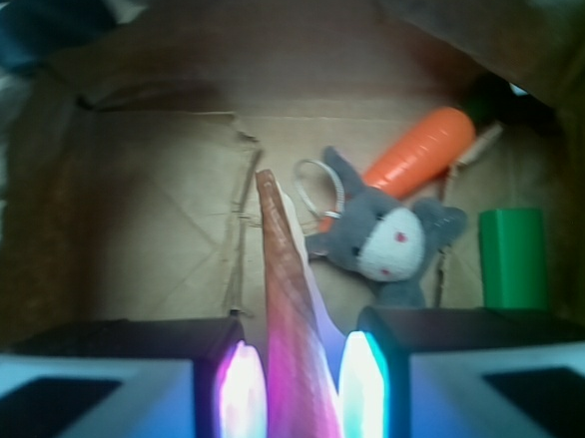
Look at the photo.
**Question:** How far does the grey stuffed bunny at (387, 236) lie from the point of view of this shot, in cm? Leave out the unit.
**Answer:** 13.1

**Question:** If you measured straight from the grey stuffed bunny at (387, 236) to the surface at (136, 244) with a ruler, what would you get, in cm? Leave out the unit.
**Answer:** 12.4

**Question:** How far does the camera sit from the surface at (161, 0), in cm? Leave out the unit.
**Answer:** 10.7

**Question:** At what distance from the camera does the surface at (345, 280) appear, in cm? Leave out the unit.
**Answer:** 17.0

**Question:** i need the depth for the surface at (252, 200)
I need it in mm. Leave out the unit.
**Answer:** 172

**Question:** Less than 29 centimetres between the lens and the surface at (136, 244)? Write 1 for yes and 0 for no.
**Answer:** 1

